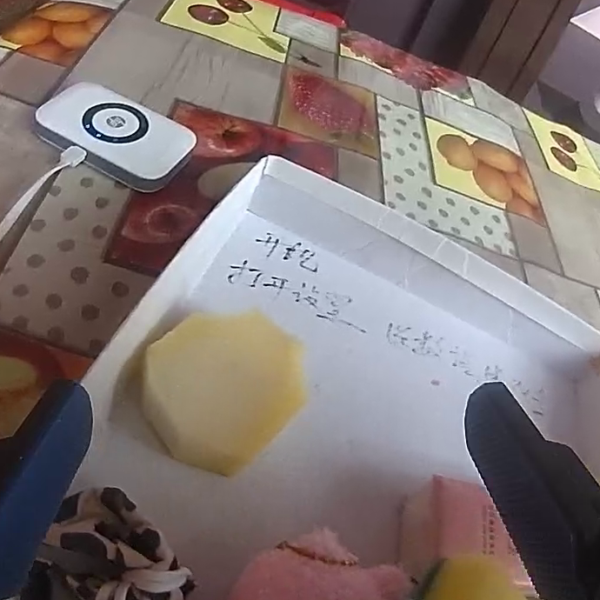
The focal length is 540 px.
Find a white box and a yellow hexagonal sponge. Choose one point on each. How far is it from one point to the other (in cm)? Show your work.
White box: pixel (397, 314), depth: about 29.8 cm
Yellow hexagonal sponge: pixel (223, 381), depth: about 21.1 cm
Offset in the image plane: about 9.2 cm
Depth offset = 29.8 - 21.1 = 8.7 cm
Straight-line distance = sqrt(offset in the image plane^2 + depth offset^2) = sqrt(9.2^2 + 8.7^2) = 12.7 cm
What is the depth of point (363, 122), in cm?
43.2
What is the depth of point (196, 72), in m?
0.407
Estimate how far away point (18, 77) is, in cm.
33.6
